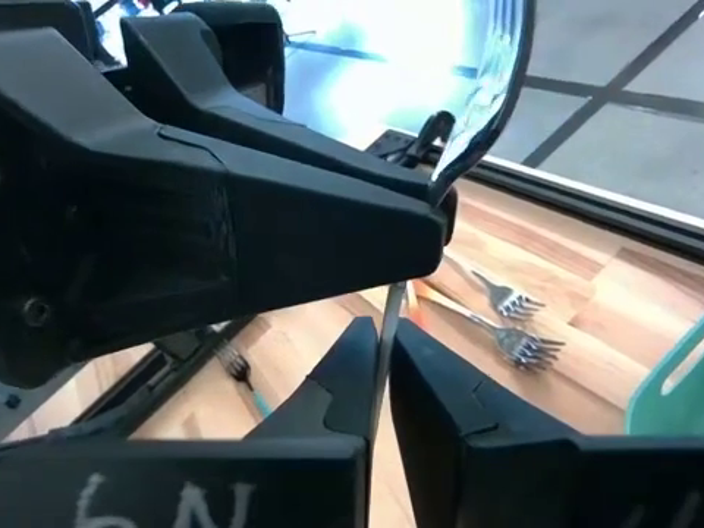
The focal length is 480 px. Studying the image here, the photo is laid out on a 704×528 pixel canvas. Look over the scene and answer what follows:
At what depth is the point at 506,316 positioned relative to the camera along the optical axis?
418mm

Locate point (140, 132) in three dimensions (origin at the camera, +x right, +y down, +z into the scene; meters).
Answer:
(-0.035, -0.022, 0.078)

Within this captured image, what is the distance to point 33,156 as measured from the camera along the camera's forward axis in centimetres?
7.4

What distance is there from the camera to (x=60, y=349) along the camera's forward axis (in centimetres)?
8.9

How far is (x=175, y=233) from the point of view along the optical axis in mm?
83

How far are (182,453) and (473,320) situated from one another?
1.377 ft

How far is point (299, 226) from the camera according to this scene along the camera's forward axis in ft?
0.257

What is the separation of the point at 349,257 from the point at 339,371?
0.019m

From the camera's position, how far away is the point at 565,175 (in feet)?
5.437

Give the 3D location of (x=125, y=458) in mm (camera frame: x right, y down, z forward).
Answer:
(-16, 14, 34)

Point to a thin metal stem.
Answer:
(386, 326)

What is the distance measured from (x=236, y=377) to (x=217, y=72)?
462 millimetres

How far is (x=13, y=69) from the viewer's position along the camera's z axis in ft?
0.229

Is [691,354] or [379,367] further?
[691,354]

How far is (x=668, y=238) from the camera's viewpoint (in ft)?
1.262

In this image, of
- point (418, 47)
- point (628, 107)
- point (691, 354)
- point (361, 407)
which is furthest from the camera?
point (418, 47)

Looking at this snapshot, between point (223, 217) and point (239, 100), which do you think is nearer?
point (223, 217)

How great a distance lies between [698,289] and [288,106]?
10.157 feet
